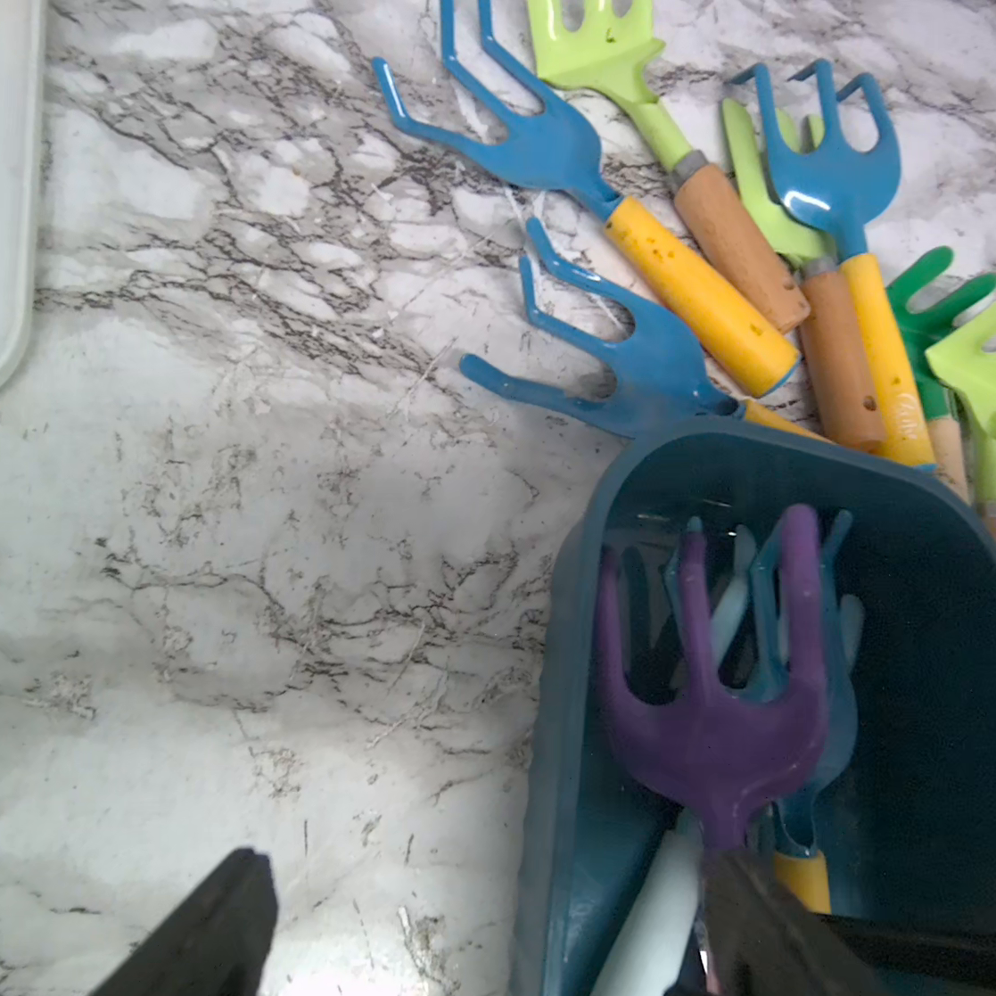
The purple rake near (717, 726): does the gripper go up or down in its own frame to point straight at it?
You'd move down.
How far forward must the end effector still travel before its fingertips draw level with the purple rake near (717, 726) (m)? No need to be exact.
Around 0.09 m forward.
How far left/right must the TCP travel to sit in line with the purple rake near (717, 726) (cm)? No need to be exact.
Just about 8 cm right.
